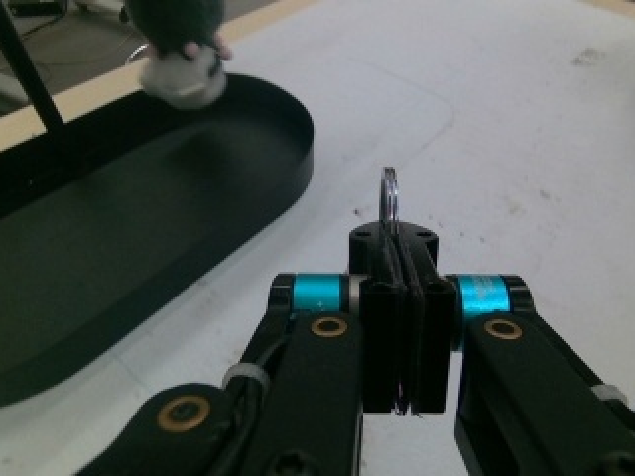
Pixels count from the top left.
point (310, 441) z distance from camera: 50 mm
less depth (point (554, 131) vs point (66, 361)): point (66, 361)
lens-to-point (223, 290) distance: 268 mm
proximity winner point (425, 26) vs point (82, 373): point (82, 373)
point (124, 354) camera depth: 243 mm
